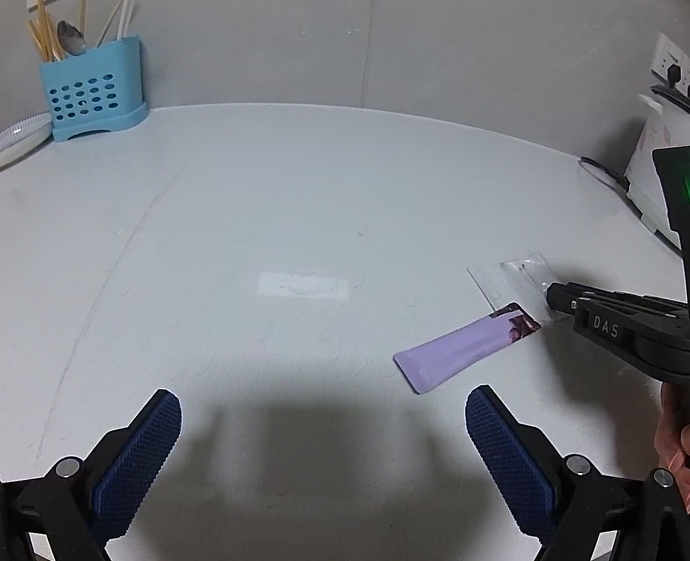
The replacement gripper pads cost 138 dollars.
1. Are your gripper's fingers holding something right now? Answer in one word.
No
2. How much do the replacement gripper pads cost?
138 dollars
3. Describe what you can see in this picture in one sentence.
A purple packet and a small clear wrapper lie on a white surface between my gripper's fingers and a second black gripper marked DAS, with a blue utensil holder at the back left.
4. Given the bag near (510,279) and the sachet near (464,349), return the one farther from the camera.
The bag is further.
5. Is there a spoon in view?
Yes, a metal one.
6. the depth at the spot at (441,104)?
That's 475 millimetres.
